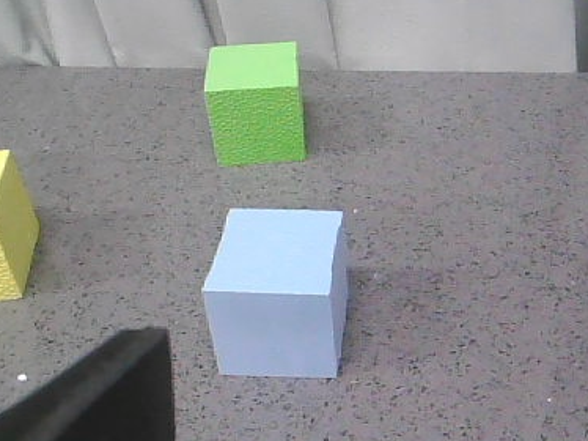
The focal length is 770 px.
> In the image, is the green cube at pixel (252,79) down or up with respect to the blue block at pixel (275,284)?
up
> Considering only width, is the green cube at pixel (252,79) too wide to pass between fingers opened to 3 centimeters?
yes
